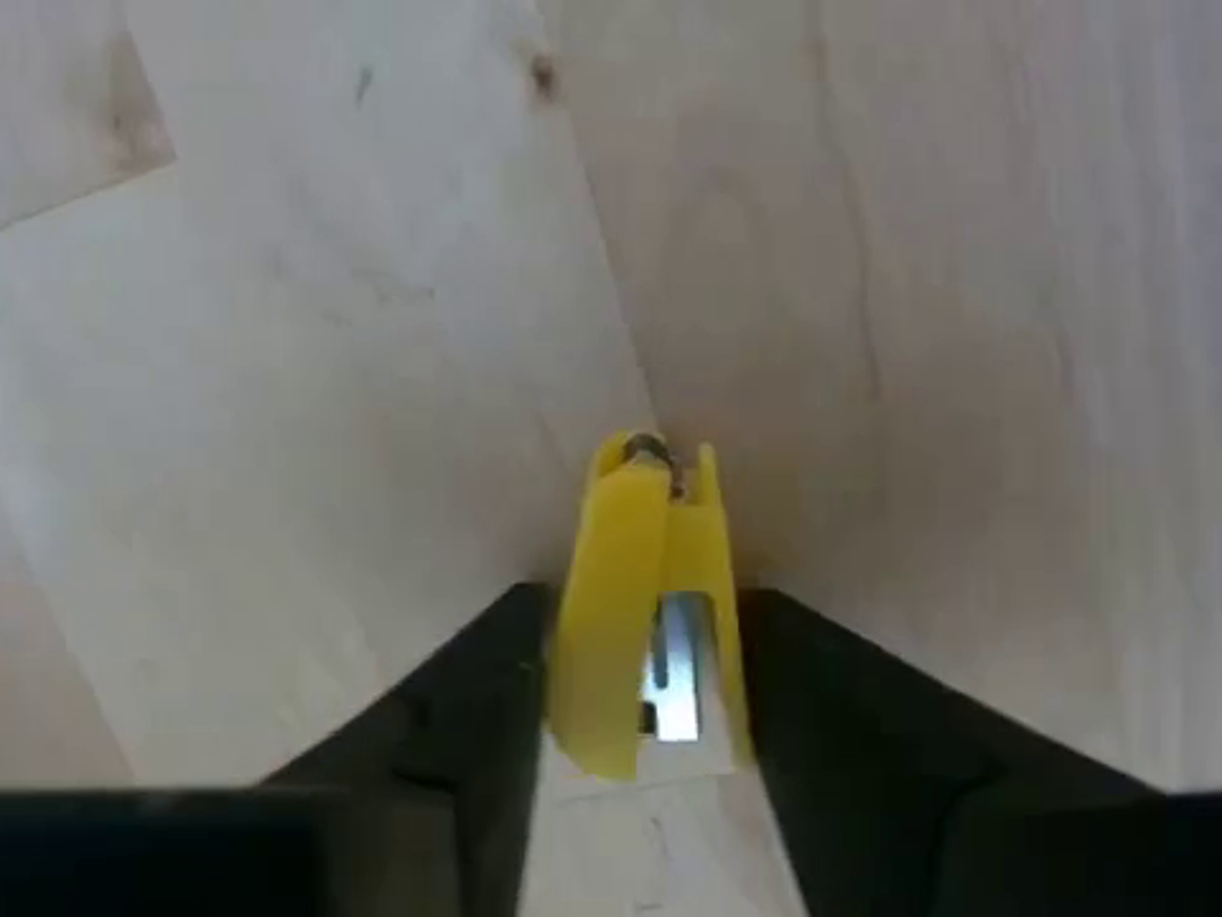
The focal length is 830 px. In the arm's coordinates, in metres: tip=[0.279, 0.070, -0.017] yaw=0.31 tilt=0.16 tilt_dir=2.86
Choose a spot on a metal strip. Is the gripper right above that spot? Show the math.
Metal strip: at (678, 673)
Going straight down, the gripper lands at: (637, 611)
Gap right in the picture: about 0.006 m
Gap up in the picture: about 0.001 m
Picture right, in the arm's axes = (cos(yaw), sin(yaw)) = (cos(0.31), sin(0.31)) = (0.952, 0.305)
Picture up, in the arm's axes = (-sin(yaw), cos(yaw)) = (-0.305, 0.952)
Move = gap right * picture right + gap up * picture up = 0.006 * (0.952, 0.305) + 0.001 * (-0.305, 0.952) = (0.005, 0.003) m
New position = tip + move = (0.279, 0.070) + (0.005, 0.003) = (0.284, 0.073) m
Length of the move = sqrt(0.005^2 + 0.003^2) = 0.006 m
Lined up (within 0.02 m)? 0.006 < 0.02, so yes
